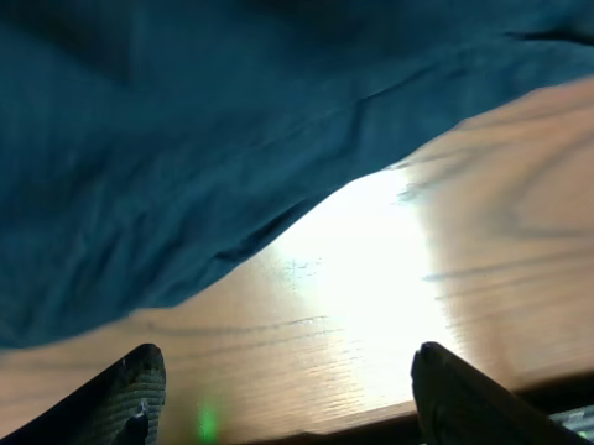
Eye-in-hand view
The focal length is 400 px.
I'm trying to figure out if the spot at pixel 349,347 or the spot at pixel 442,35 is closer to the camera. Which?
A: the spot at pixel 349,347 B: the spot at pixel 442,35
B
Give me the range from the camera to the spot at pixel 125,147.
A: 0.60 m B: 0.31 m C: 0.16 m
C
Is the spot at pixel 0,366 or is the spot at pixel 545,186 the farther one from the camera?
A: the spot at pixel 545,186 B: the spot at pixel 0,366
B
